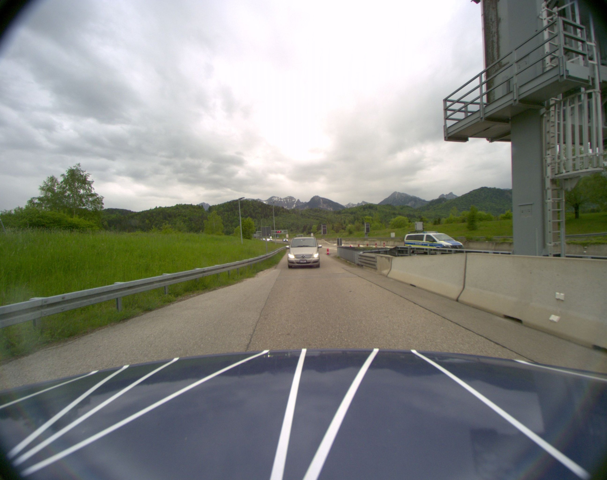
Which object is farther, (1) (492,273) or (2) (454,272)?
(2) (454,272)

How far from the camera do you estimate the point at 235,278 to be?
964 cm

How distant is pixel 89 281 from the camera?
6.46m

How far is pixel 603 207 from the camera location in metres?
29.0

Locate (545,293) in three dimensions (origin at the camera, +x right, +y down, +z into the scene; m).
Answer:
(3.84, 0.81, 3.41)

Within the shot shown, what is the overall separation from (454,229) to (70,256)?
62.9 meters

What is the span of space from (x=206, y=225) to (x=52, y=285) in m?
58.6

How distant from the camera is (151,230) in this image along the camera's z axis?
33868mm

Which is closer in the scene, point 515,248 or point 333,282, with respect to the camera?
point 515,248

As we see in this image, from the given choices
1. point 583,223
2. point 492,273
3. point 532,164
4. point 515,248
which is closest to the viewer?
point 492,273

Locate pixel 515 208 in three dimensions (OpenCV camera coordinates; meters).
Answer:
(6.02, -0.98, 6.09)

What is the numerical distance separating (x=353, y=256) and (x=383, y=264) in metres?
4.87

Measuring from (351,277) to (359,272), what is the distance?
5.21 ft

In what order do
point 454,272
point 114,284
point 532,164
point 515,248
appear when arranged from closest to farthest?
point 454,272, point 532,164, point 515,248, point 114,284

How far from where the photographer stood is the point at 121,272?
25.2ft

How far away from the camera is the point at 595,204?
99.7 ft

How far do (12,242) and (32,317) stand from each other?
28.5 ft

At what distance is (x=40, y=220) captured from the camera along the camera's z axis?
561 inches

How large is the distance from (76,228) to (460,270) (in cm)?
2520

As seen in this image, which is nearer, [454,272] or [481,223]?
[454,272]

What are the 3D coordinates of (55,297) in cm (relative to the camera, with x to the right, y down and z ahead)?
(-594, 130, 507)

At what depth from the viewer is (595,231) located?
27.5 metres

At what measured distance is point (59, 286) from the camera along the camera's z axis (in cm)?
499
